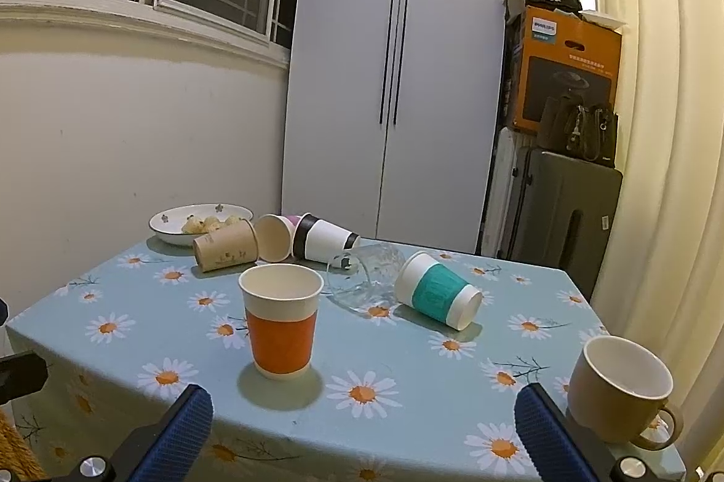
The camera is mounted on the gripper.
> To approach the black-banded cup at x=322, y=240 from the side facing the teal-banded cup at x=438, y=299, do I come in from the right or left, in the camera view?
right
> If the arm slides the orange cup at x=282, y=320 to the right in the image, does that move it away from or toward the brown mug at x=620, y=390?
toward
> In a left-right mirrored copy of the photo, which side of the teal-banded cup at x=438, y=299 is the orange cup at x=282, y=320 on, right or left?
right
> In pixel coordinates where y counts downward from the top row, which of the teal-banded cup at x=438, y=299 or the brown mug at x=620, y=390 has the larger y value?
the brown mug
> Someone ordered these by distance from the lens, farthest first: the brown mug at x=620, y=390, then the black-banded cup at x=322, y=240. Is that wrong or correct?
wrong
